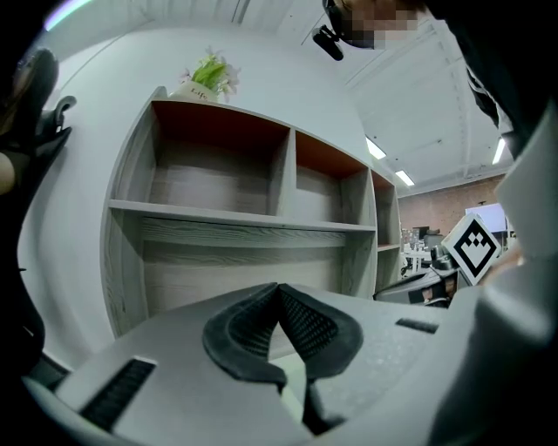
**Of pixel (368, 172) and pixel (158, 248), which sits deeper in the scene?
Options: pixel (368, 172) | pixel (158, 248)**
pixel (368, 172)

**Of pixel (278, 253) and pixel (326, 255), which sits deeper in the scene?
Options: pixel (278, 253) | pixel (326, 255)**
pixel (326, 255)

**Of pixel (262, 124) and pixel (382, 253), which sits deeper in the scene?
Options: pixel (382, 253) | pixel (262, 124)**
pixel (382, 253)

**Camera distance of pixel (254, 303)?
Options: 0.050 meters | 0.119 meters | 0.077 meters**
0.077 meters

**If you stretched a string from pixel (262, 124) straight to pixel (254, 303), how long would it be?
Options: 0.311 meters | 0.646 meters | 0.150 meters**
0.311 meters

